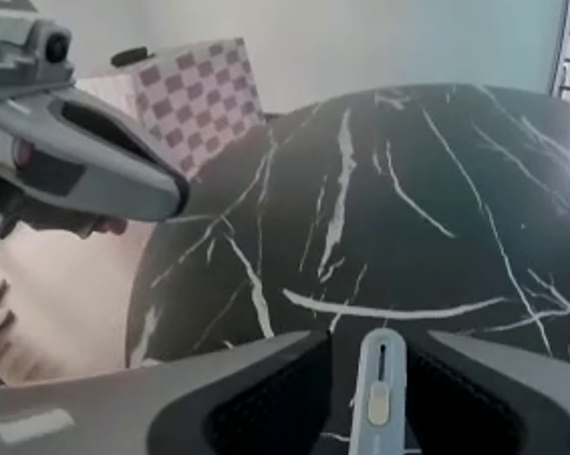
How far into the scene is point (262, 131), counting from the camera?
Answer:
54.4 cm
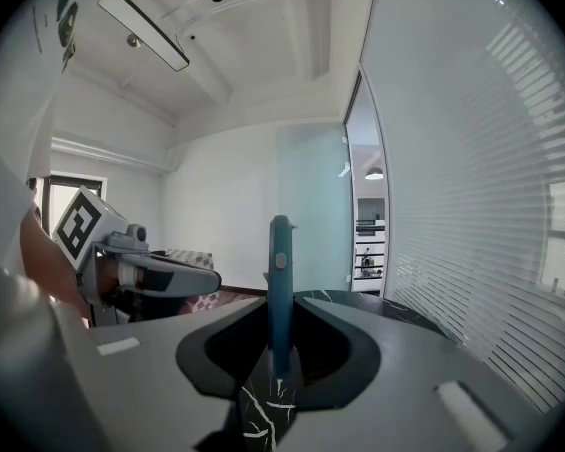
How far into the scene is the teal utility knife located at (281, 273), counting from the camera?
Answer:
9.6 cm
